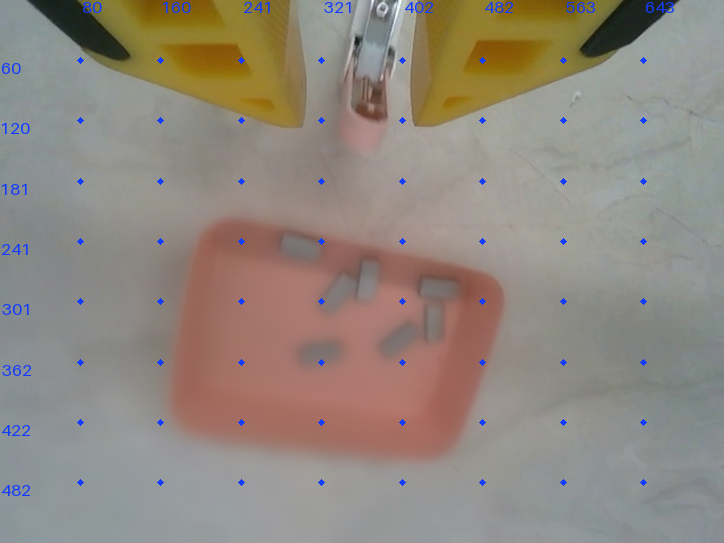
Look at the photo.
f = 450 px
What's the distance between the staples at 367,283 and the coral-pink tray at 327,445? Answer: 4.1 in
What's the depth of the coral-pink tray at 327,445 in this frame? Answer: 10.8 in
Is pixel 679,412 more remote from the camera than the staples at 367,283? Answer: yes
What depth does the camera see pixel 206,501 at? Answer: 12.4 in
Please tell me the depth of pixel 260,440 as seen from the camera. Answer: 10.4 in
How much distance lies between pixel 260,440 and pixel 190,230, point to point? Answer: 5.2 in
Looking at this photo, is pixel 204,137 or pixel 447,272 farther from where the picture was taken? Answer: pixel 447,272
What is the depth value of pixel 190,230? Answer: 10.5 in
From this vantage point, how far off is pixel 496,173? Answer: 11.5 in
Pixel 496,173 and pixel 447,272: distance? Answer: 2.8 in
